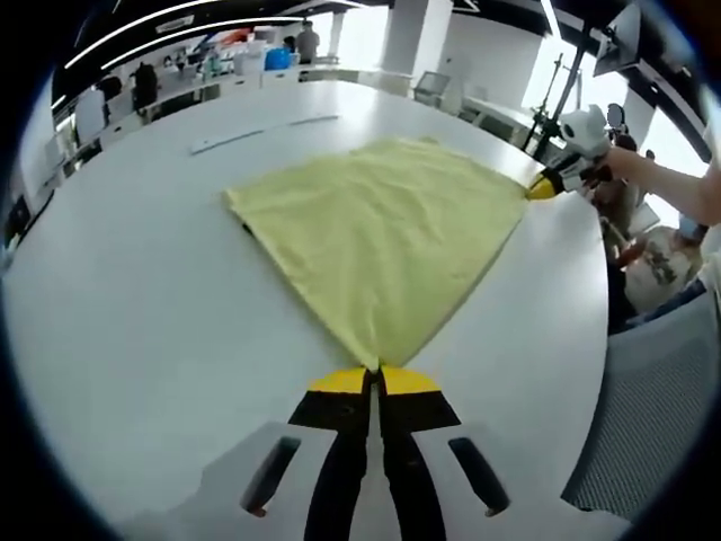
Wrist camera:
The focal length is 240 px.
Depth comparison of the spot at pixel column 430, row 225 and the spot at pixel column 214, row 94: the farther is the spot at pixel column 214, row 94.
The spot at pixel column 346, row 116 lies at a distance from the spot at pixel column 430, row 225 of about 14.5 inches.
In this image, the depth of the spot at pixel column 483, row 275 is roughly 7.2 inches.
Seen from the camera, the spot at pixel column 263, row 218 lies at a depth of 7.3 inches.
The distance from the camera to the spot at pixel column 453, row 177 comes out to 11.2 inches.
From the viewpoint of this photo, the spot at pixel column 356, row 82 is 89.2 inches away.
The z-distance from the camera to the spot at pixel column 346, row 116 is 16.8 inches.
